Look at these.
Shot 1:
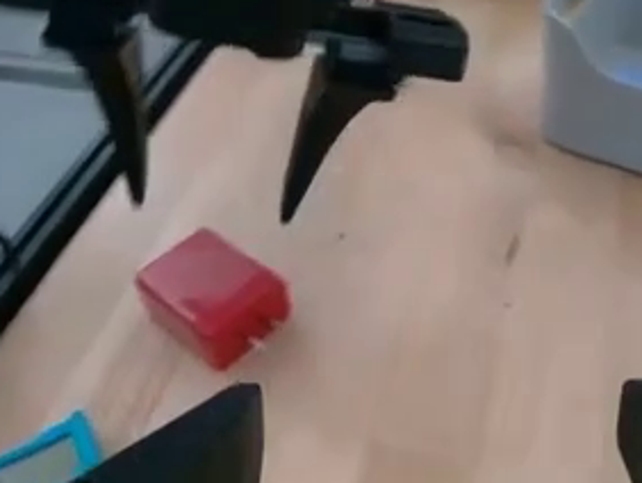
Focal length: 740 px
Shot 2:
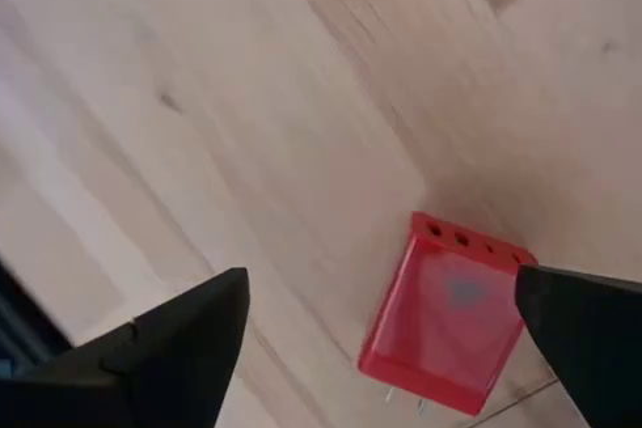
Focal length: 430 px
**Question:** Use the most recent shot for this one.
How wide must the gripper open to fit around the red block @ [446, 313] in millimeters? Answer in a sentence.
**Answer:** A grasp on the red block @ [446, 313] requires a jaw opening of about 43 mm.

